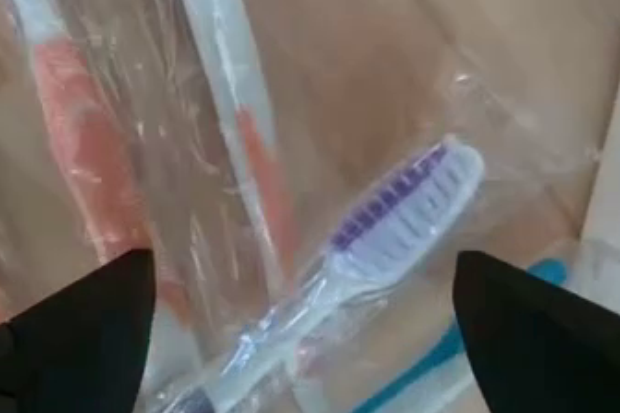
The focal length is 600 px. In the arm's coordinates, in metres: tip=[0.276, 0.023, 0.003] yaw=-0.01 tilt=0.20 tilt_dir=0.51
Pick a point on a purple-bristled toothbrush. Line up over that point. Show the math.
Purple-bristled toothbrush: at (386, 229)
Going straight down, the gripper lands at: (290, 246)
Error right in the picture ≈ 0.015 m
Error up in the picture ≈ 0.007 m
Picture right, in the arm's axes = (cos(yaw), sin(yaw)) = (cos(-0.01), sin(-0.01)) = (1.000, -0.010)
Picture up, in the arm's axes = (-sin(yaw), cos(yaw)) = (0.010, 1.000)
Move = error right × picture right + error up × picture up = 0.015 × (1.000, -0.010) + 0.007 × (0.010, 1.000) = (0.015, 0.007) m
Goal = tip + move = (0.276, 0.023) + (0.015, 0.007) = (0.291, 0.030) m
Length of the move = √(0.015² + 0.007²) = 0.017 m
Lined up before the move (within 0.02 m)? 0.017 < 0.02, so yes
